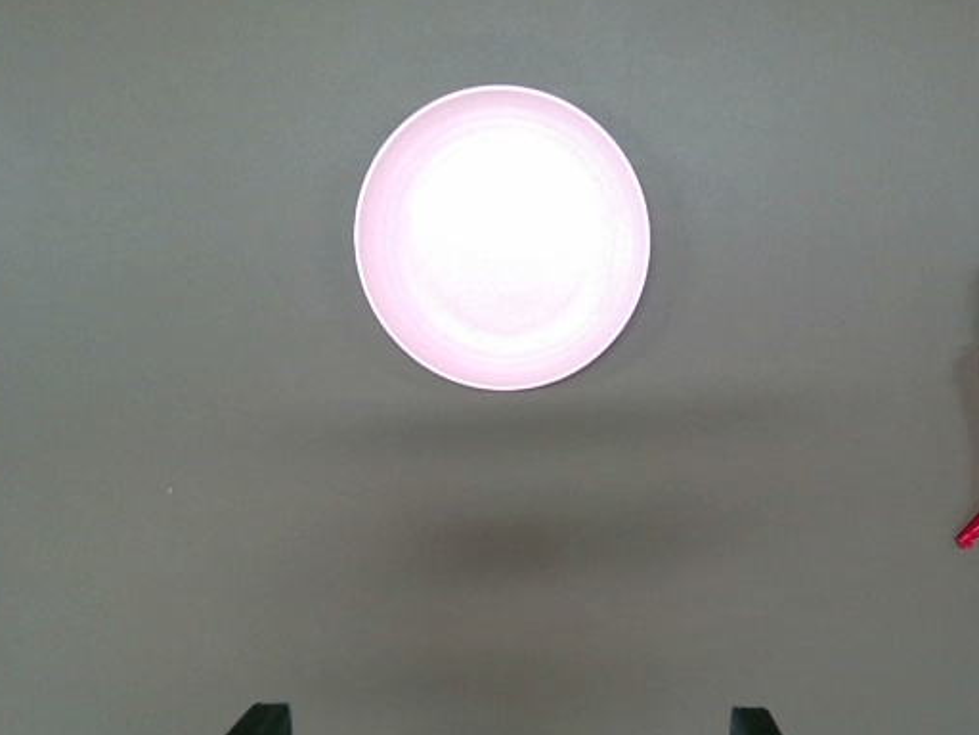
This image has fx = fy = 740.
the pink plate located at (501, 215) width, estimated: 20 centimeters
